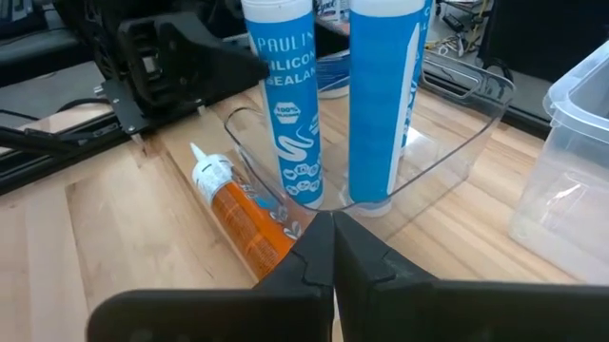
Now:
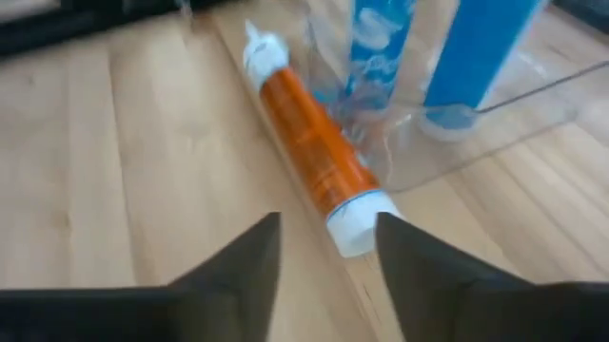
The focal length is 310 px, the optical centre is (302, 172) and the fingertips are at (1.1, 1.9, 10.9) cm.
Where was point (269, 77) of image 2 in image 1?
[218, 191]
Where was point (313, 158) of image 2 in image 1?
[263, 255]
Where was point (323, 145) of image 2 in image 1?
[268, 244]
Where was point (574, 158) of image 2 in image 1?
[473, 211]
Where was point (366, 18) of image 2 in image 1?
[284, 141]
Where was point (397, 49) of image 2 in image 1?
[315, 158]
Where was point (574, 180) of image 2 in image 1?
[477, 230]
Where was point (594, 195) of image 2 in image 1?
[495, 241]
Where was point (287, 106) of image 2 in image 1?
[237, 215]
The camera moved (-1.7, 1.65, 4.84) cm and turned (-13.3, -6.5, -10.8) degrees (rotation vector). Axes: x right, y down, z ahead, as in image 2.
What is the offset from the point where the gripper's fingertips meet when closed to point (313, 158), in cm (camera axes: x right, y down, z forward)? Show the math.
In image 1: (263, 255)
Lens distortion: small
With the camera's turn undone = (263, 255) rotated by (13.3, 6.5, 10.8) degrees = (291, 176)
Disparity in x = 291 − 313 = -22 px
Pixels from centre = 291 − 302 = -11 px
Depth = (focal length × move right − pixels from centre × move ahead) / disparity = (310 × (-1.7) − (-11) × 4.84) / (-22) = (-527 − (-53.24)) / (-22) = -473.76 / (-22) = 21.5 cm
Right of the camera = (x − centre x) × depth / focal length = (313 − 302) × 21.5 / 310 = 0.8 cm
Down from the camera = (y − centre y) × depth / focal length = (158 − 172) × 21.5 / 310 = -1.0 cm
From the fingertips = (right, down, depth) − fingertips = (0.8, -1.0, 21.5) − (1.1, 1.9, 10.9) = (-0.3, -2.9, 10.6) cm
Between the fingers? no
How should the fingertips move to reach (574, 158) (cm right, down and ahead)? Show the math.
In image 1: (473, 211)
Lens distortion: small
With the camera's turn undone = (473, 211) rotated by (13.3, 6.5, 10.8) degrees = (515, 176)
Disparity in x = 515 − 574 = -59 px
Pixels from centre = 515 − 302 = 213 px
Depth = (focal length × move right − pixels from centre × move ahead) / disparity = (310 × (-1.7) − 213 × 4.84) / (-59) = (-527 − 1030.92) / (-59) = -1557.92 / (-59) = 26.4 cm
Right of the camera ≈ 23.5 cm
Down from the camera ≈ -1.2 cm
From the fingertips = (right, down, depth) − fingertips = (23.5, -1.2, 26.4) − (1.1, 1.9, 10.9) = (22.4, -3.1, 15.5) cm
Between the fingers? no
